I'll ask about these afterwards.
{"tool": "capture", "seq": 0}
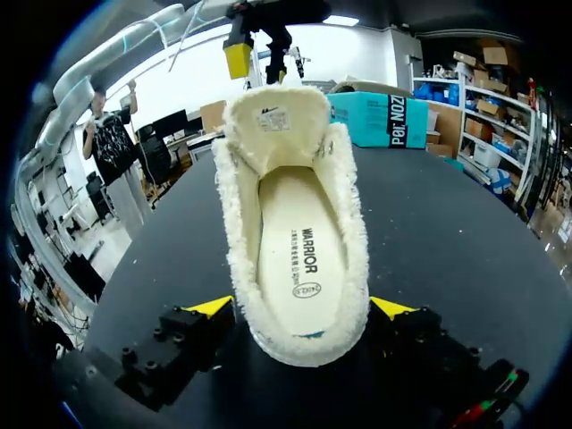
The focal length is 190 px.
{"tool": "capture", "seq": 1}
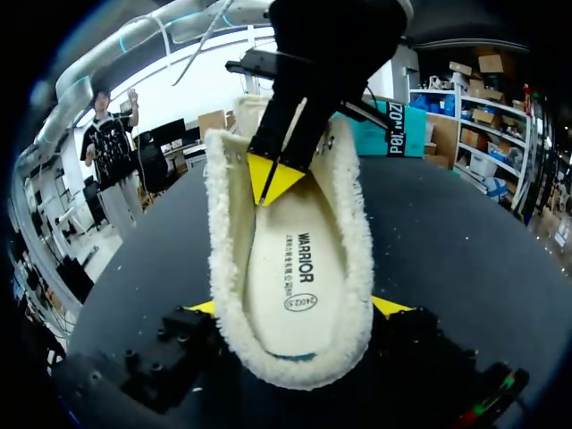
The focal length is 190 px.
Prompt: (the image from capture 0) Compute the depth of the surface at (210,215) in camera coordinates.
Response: 23.9 cm

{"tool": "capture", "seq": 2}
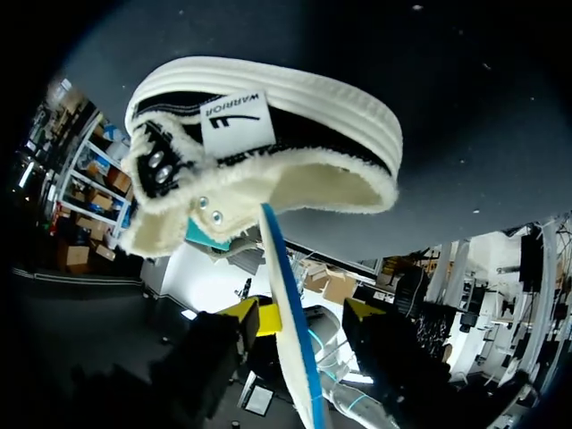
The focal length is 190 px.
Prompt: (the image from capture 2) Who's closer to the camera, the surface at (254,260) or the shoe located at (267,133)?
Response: The shoe located at (267,133)

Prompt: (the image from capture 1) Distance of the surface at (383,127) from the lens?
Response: 11.7 cm

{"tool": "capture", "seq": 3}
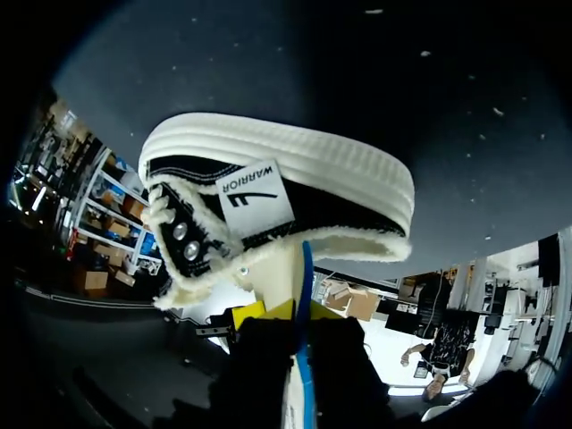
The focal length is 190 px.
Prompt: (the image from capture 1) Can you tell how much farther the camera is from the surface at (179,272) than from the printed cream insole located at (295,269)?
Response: 3.5 cm

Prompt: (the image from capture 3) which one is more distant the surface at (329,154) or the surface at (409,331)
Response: The surface at (409,331)

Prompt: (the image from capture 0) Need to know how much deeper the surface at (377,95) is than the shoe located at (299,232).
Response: 20.2 cm

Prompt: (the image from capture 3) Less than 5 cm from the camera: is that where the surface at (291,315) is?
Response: No

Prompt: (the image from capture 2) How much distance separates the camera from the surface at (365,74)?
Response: 6.8 cm

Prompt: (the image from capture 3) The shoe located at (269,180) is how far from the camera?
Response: 9.1 cm

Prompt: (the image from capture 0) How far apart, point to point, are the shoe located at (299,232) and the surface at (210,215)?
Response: 16.4 cm

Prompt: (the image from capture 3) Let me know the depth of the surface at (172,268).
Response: 8.4 cm

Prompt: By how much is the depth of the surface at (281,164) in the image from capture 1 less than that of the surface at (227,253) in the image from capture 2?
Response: 196.5 cm

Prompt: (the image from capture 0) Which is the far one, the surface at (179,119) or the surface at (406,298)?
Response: The surface at (179,119)

